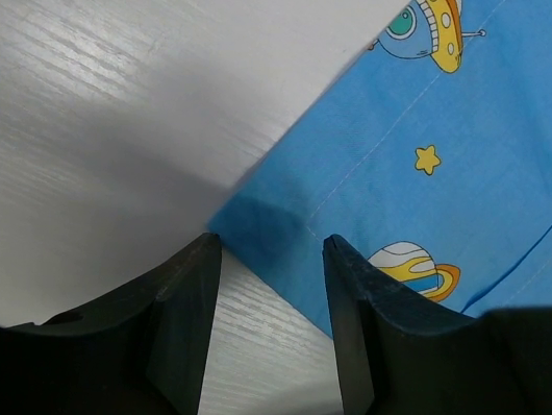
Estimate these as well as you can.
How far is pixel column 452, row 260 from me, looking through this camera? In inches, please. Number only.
7.2
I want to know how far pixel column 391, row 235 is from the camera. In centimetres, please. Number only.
17.1
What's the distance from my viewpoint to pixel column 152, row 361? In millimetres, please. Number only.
82
